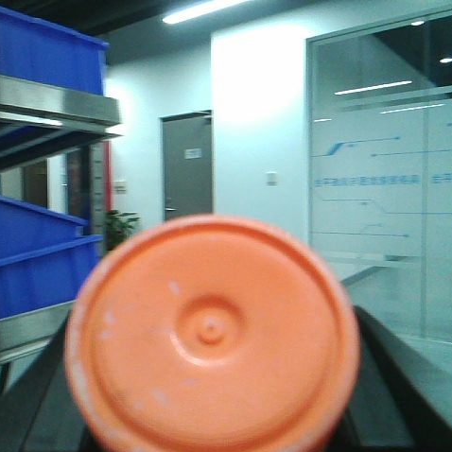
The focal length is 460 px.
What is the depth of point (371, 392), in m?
0.084
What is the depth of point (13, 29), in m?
1.110
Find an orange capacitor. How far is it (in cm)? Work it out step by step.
Pixel: (212, 335)
Edge pixels: (67, 334), (357, 334)
Size in the image = 357 - 67 = 290 px
True size ≈ 4.8 cm
Depth = focal length * true size / size in the image = 460 * 4.8 / 290 = 7.6 cm
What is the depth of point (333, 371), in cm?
7.3
